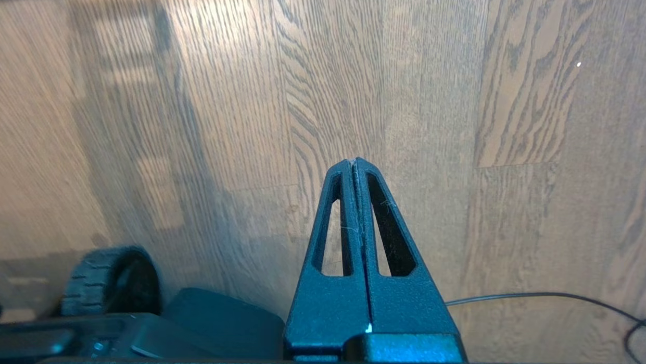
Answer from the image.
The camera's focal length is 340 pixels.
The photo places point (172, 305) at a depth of 0.491 m.
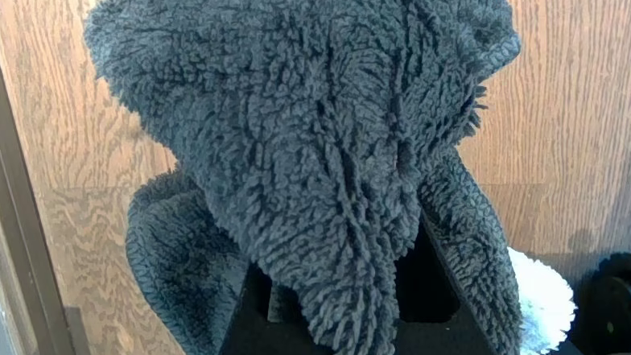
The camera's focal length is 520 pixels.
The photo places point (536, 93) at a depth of 0.488 m.
